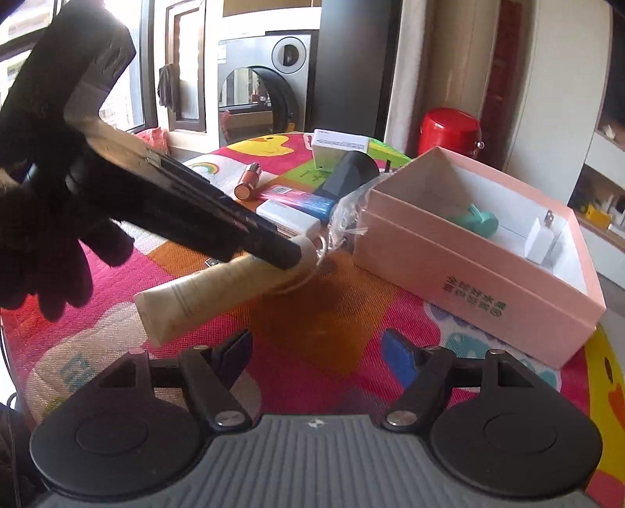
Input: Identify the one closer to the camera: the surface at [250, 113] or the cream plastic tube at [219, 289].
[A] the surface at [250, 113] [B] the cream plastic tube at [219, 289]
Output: B
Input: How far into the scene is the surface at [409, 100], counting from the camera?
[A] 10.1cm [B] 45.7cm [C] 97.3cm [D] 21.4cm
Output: C
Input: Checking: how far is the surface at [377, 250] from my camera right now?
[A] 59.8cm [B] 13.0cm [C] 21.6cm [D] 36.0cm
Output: C
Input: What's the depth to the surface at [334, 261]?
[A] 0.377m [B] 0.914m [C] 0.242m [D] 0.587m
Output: C
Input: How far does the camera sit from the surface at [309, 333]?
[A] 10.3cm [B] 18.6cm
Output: B
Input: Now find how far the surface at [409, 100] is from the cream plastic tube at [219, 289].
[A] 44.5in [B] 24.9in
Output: A
